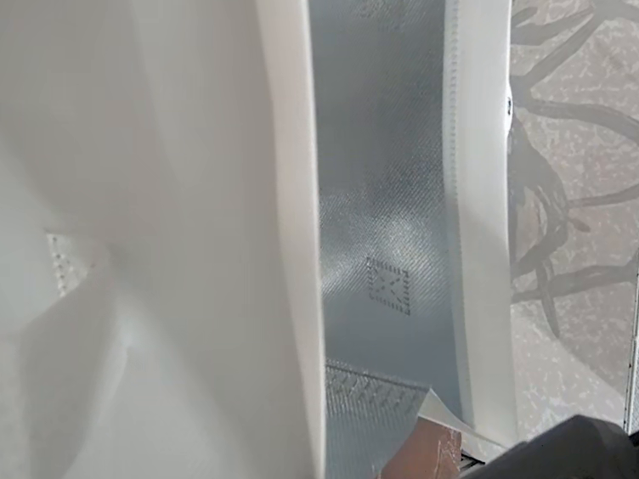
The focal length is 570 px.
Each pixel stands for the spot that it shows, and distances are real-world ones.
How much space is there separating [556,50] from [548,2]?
6.9 cm

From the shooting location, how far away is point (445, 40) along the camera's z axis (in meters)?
0.206

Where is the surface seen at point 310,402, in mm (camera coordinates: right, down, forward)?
(-1, 23, 87)

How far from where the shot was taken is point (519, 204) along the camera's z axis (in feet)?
2.718

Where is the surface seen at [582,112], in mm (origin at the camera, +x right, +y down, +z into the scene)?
(362, -165, 774)

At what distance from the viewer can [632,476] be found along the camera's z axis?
0.144m

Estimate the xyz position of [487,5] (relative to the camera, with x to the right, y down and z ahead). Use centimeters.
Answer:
(5.8, -7.5, 19.1)

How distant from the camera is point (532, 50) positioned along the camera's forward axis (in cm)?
82.1

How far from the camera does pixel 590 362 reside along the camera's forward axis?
76.2cm

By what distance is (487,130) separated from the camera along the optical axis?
21.0cm

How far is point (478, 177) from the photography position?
22.2 centimetres

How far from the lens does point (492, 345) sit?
0.242 meters

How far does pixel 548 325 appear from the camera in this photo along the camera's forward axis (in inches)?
31.40
